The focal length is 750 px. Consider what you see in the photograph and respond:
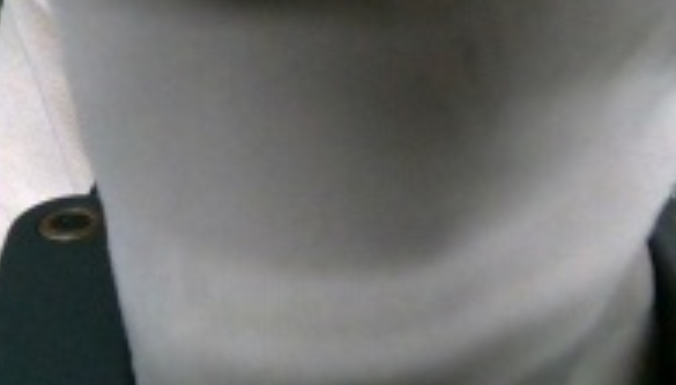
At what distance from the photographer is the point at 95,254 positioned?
0.077 metres

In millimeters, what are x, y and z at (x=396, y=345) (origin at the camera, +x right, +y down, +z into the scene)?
(5, 12, 61)

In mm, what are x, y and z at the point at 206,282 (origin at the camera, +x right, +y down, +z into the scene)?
(-11, 7, 61)

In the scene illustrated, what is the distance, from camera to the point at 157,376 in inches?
2.47

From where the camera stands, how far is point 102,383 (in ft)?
0.203

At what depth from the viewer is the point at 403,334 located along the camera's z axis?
61 mm

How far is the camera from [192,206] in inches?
2.36

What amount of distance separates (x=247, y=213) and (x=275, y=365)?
12 mm

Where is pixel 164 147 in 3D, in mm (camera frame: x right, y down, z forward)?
(-14, -4, 59)

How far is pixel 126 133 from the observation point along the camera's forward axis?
60mm

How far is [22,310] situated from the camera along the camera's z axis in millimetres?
69

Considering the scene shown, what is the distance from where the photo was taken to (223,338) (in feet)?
0.199

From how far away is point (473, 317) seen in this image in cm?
6.3
